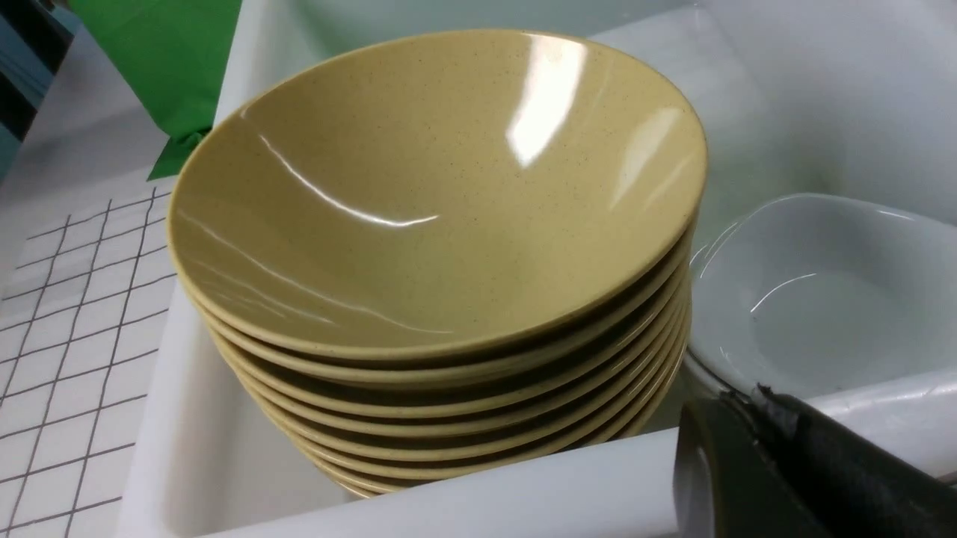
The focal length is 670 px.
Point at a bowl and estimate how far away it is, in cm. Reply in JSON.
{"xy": [420, 204], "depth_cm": 35.3}
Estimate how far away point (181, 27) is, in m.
0.61
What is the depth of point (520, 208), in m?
0.34
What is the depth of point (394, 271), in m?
0.34
